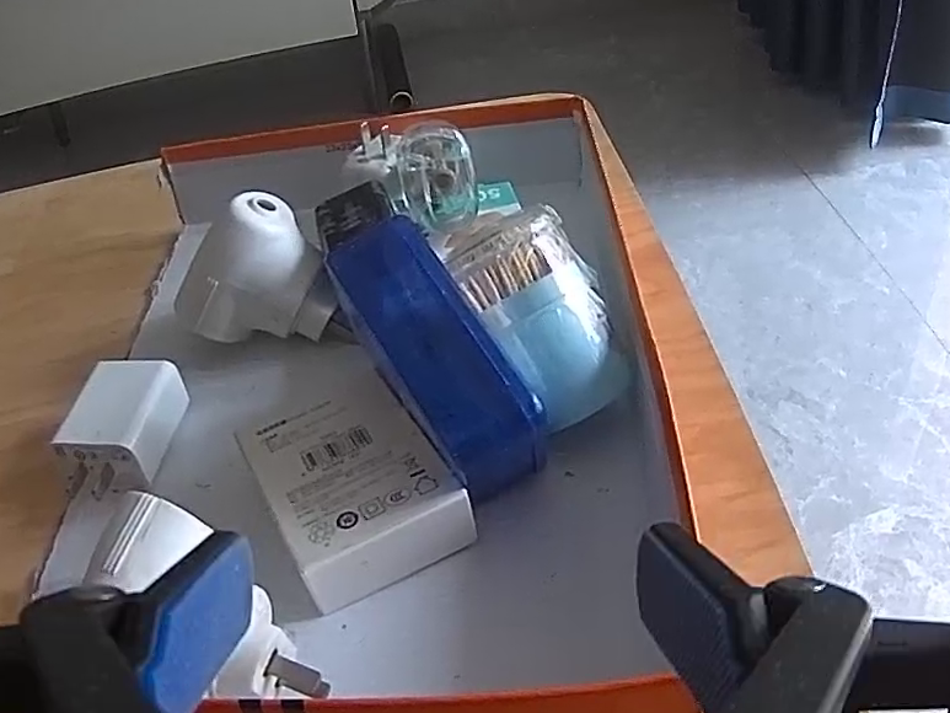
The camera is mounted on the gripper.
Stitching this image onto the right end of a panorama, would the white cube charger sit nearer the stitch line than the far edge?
yes
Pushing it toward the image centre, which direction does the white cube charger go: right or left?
right
